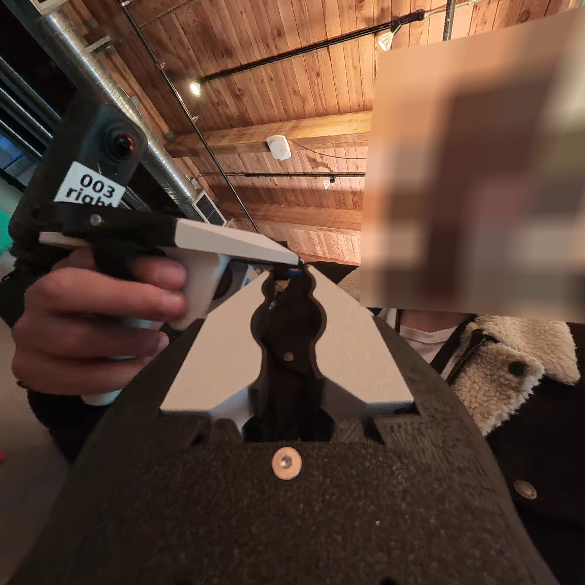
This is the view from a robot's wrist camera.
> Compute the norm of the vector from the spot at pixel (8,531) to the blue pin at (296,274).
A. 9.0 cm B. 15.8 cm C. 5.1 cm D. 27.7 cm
D
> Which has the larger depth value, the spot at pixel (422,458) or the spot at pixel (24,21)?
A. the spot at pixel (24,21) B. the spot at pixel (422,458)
A
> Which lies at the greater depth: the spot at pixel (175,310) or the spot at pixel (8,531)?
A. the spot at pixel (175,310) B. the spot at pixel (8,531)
B
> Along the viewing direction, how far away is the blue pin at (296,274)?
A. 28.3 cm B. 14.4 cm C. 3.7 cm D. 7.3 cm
B
